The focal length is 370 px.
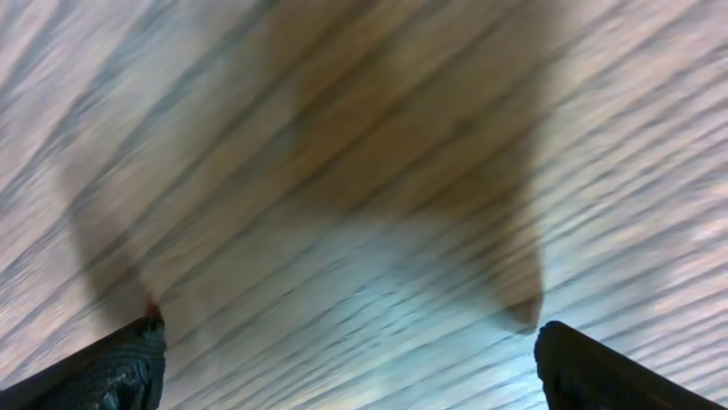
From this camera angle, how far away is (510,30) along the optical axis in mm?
68

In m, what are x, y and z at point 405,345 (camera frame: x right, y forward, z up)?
(0.012, 0.100, -0.039)

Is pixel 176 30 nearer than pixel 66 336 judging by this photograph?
Yes

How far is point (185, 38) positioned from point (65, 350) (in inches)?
3.48

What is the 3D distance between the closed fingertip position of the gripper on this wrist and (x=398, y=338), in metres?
0.011

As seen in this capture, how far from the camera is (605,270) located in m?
0.092

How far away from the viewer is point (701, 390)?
11.2 centimetres

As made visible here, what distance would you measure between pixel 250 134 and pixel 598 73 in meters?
0.070

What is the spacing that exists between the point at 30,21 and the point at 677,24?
11.8 cm

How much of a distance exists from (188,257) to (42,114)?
4.0 centimetres

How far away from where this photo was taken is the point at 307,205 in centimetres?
8.2

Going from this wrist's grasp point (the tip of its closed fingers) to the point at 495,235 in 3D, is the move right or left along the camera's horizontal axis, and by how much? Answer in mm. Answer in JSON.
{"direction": "right", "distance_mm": 32}

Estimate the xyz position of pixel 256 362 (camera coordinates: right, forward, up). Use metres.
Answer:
(-0.029, 0.101, -0.044)

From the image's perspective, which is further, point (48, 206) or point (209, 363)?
point (209, 363)

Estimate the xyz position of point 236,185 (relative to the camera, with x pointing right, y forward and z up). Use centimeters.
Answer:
(-2.7, 7.9, 0.4)

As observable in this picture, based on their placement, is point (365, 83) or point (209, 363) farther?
point (209, 363)

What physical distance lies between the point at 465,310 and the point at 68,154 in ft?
0.320

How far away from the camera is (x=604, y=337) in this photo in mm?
102

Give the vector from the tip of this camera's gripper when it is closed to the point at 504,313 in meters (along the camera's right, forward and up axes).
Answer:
(0.038, 0.002, 0.006)

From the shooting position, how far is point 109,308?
9.2 cm

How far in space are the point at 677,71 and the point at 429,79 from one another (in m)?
0.049

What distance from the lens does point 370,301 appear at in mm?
93

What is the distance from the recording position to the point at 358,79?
2.79 inches

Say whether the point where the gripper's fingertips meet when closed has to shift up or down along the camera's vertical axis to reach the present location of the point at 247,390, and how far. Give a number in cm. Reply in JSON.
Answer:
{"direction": "down", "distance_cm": 1.9}

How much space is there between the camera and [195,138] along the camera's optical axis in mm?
75
